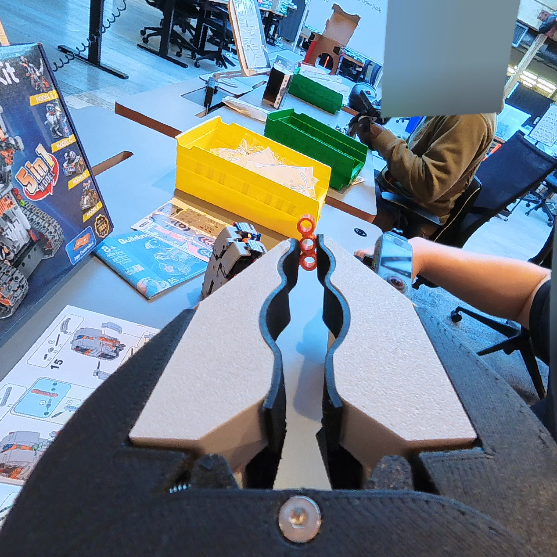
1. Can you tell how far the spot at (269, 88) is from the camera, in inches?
57.0
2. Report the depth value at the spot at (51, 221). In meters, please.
0.412
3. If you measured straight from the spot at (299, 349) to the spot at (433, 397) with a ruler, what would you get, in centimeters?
43.6
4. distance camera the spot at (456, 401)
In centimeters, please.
6.8
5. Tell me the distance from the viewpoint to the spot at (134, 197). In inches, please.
25.3
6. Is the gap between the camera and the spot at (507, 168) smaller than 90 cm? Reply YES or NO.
NO.
